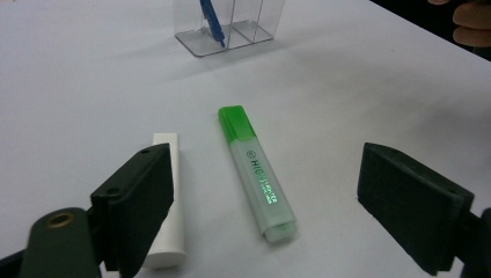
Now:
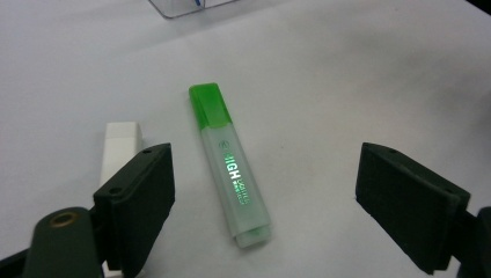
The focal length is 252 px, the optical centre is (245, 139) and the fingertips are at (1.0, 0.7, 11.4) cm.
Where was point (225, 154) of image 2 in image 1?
[253, 162]
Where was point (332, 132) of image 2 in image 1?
[344, 148]
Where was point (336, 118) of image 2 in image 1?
[346, 136]
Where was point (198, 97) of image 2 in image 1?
[227, 116]
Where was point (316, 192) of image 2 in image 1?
[335, 199]
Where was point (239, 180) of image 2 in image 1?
[266, 183]
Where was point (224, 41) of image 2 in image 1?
[245, 74]
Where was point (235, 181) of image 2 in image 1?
[263, 184]
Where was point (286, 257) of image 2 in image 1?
[311, 254]
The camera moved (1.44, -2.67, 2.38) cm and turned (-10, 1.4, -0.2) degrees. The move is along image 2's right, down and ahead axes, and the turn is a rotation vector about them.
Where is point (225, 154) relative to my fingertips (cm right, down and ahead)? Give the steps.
In image 1: (253, 162)
Lens distortion: small
Without the rotation = (253, 162) rotated by (10, -1.4, 0.2) degrees = (247, 118)
Disparity in y = 118 − 154 = -36 px
Pixels from centre = 118 − 139 = -21 px
Depth = (focal length × move down − pixels from centre × move ahead) ÷ disparity = (252 × (-2.67) − (-21) × 2.38) ÷ (-36) = (-672.84 − (-49.98)) ÷ (-36) = -622.86 ÷ (-36) = 17.3 cm
Right of the camera = (x − centre x) × depth ÷ focal length = (225 − 245) × 17.3 ÷ 252 = -1.4 cm
Down from the camera = (y − centre y) × depth ÷ focal length = (154 − 139) × 17.3 ÷ 252 = 1.0 cm
From the fingertips = (right, down, depth) − fingertips = (-1.4, 1.0, 17.3) − (1.0, 0.7, 11.4) = (-2.4, 0.3, 5.9) cm
Between the fingers? no
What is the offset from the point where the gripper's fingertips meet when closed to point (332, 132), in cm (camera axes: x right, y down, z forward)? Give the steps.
In image 1: (344, 148)
Lens distortion: small
Without the rotation = (344, 148) rotated by (10, -1.4, 0.2) degrees = (338, 104)
Disparity in y = 104 − 132 = -28 px
Pixels from centre = 104 − 139 = -35 px
Depth = (focal length × move down − pixels from centre × move ahead) ÷ disparity = (252 × (-2.67) − (-35) × 2.38) ÷ (-28) = (-672.84 − (-83.3)) ÷ (-28) = -589.54 ÷ (-28) = 21.1 cm
Right of the camera = (x − centre x) × depth ÷ focal length = (332 − 245) × 21.1 ÷ 252 = 7.3 cm
Down from the camera = (y − centre y) × depth ÷ focal length = (132 − 139) × 21.1 ÷ 252 = -0.6 cm
From the fingertips = (right, down, depth) − fingertips = (7.3, -0.6, 21.1) − (1.0, 0.7, 11.4) = (6.3, -1.3, 9.7) cm
Between the fingers? no
